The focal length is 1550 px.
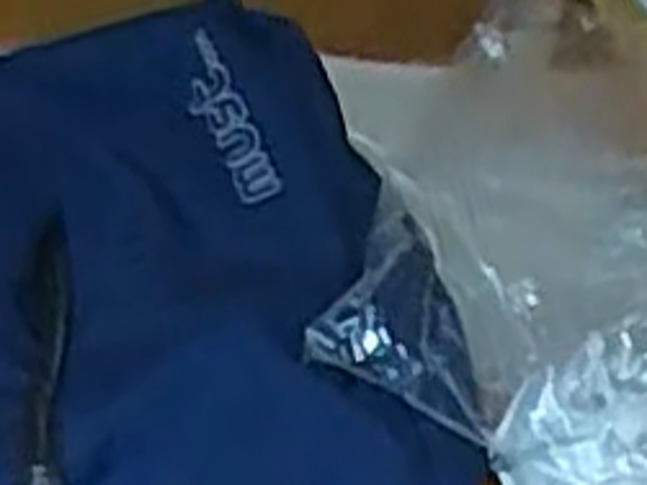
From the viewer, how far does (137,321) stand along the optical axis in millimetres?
616

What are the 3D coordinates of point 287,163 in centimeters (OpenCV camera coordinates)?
(-1.6, -3.4, 68.5)

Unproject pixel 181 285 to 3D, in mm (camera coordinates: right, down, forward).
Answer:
(-57, 17, 625)

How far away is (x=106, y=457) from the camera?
51.2cm

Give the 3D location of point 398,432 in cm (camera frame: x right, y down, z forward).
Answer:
(2.6, 6.8, 56.5)

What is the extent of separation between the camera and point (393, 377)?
56.6 cm

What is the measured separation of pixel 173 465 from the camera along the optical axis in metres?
0.53

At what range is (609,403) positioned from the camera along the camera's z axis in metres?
0.61

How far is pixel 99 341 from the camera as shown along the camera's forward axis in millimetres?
615

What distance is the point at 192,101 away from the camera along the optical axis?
70.4 cm

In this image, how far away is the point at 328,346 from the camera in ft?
1.86

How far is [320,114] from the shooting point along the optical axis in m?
0.71
